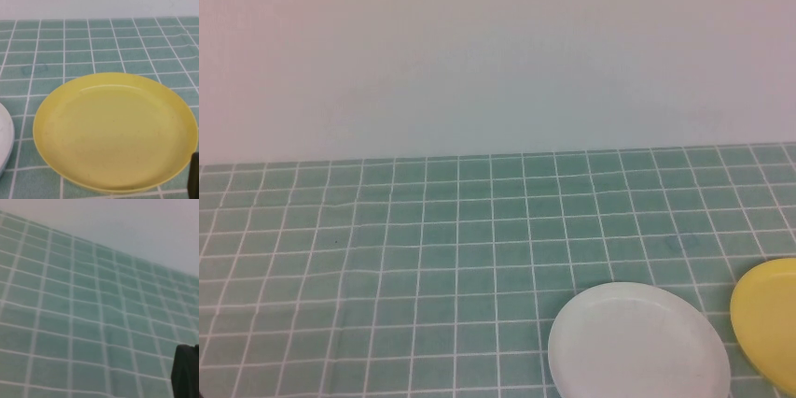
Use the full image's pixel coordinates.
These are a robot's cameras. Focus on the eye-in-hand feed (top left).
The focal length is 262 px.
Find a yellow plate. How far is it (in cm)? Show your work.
Location: (114, 129)
Edges: (33, 122), (197, 142)
Size in the image = sqrt((197 - 33)^2 + (142 - 122)^2) = 165 px
Actual size ≈ 18.7 cm
Distance = focal length * actual size / size in the image = 262 * 18.7 / 165 = 29.7 cm
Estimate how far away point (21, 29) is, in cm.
48.7
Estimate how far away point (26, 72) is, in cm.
39.6
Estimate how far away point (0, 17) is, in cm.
50.8
